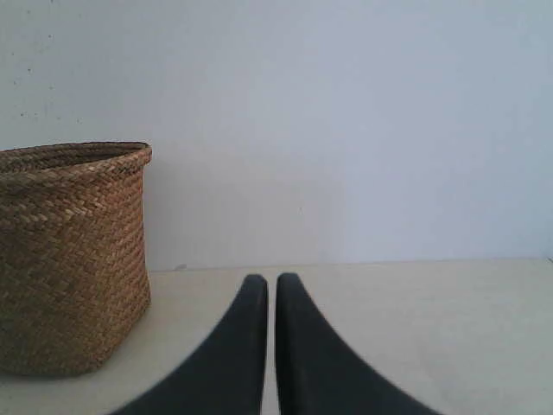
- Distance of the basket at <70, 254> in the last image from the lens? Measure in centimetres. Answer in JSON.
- {"estimate_cm": 45.6}
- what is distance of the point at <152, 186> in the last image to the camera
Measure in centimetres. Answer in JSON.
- {"estimate_cm": 68.7}
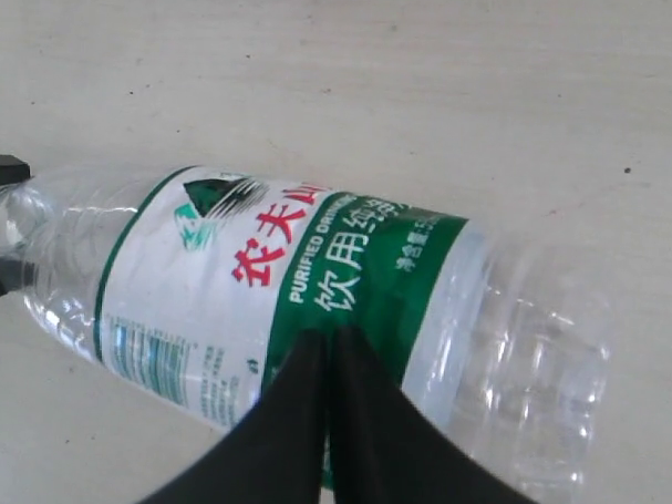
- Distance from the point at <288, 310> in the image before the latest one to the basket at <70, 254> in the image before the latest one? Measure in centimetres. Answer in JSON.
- {"estimate_cm": 42.7}
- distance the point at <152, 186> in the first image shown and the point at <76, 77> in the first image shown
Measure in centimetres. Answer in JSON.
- {"estimate_cm": 19.7}
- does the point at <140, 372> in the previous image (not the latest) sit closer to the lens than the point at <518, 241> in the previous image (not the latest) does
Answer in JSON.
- {"estimate": true}
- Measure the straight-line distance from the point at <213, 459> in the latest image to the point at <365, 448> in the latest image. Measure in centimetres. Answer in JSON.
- {"estimate_cm": 2.0}
